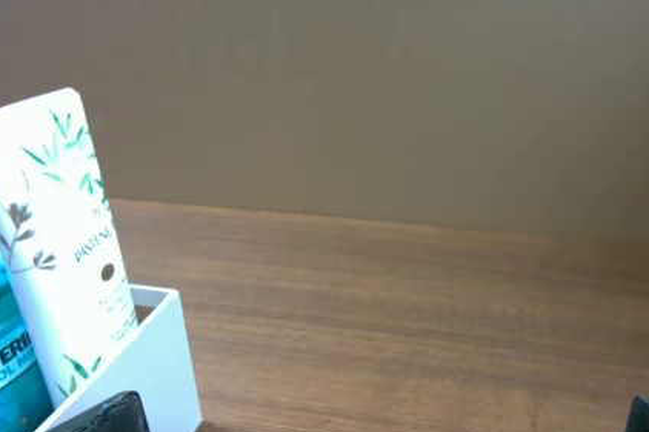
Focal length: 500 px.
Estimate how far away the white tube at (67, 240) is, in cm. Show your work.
Real size ≈ 4.8 cm
Edges: (7, 262), (111, 224)
Apparent size = √((111 − 7)² + (262 − 224)²) = 111 px
Distance from the camera = focal length × real size ÷ apparent size = 500 × 4.8 ÷ 111 = 21.6 cm
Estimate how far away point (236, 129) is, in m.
0.603
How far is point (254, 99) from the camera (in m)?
0.585
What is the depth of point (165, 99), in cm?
59.6
